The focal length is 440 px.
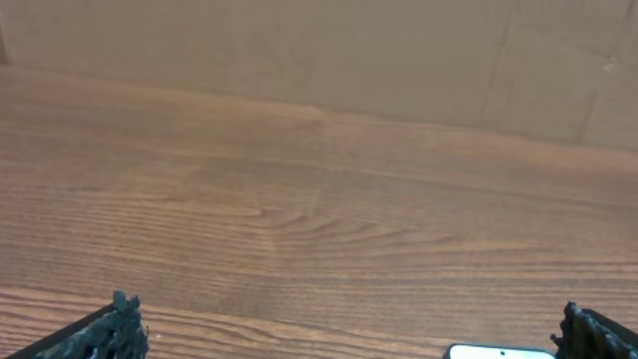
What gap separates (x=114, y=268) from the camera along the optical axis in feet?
1.096

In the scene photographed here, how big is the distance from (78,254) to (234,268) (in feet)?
0.378

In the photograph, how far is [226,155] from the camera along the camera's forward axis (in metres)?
0.485

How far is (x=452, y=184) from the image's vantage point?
0.472 metres

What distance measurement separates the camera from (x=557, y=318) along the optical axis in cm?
31.9

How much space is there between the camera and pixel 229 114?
574 mm

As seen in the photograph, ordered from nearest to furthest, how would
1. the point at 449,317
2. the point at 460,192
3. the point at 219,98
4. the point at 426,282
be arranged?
1. the point at 449,317
2. the point at 426,282
3. the point at 460,192
4. the point at 219,98

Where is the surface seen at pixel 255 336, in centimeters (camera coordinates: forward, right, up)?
(29.2, -4.1, -10.2)

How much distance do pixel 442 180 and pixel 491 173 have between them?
6.8 centimetres

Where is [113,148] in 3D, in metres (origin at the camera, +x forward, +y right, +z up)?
(0.480, -0.214, 0.032)

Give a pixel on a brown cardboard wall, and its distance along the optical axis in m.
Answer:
[329, 19], 0.562 m

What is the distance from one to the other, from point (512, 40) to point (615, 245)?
28.6 centimetres

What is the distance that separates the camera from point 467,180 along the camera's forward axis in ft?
1.587

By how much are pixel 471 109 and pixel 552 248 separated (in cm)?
26.2

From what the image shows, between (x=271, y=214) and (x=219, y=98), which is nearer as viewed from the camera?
(x=271, y=214)

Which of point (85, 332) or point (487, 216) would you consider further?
point (487, 216)

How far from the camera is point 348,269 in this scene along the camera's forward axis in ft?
1.149

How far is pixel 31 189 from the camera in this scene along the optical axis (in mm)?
409
